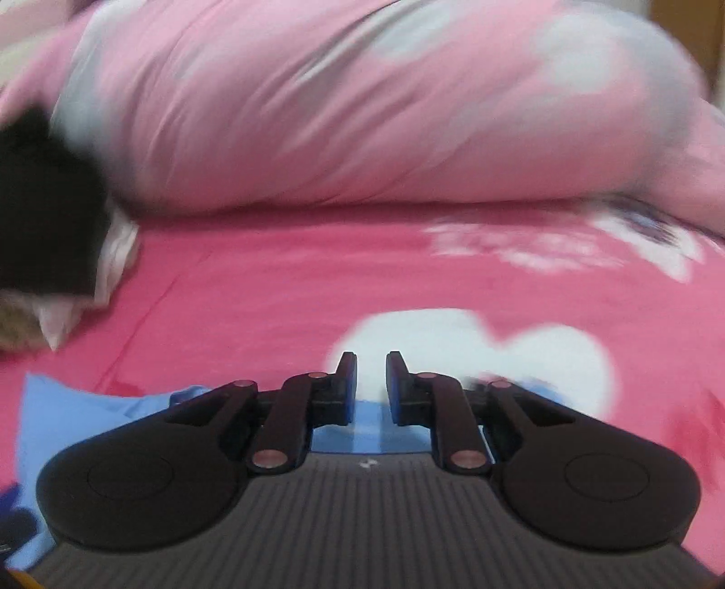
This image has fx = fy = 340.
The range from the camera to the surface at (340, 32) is twenty centimetres.
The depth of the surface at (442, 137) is twenty-one centimetres.
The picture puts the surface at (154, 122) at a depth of nineteen centimetres.
